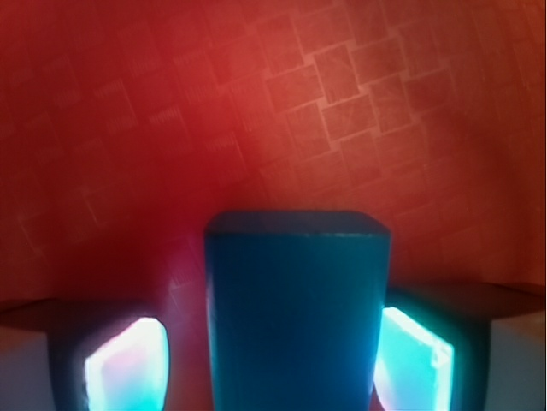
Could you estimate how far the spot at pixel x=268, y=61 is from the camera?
6.3 centimeters
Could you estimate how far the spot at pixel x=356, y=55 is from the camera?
6.3 centimeters
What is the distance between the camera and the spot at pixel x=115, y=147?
6.5 centimeters
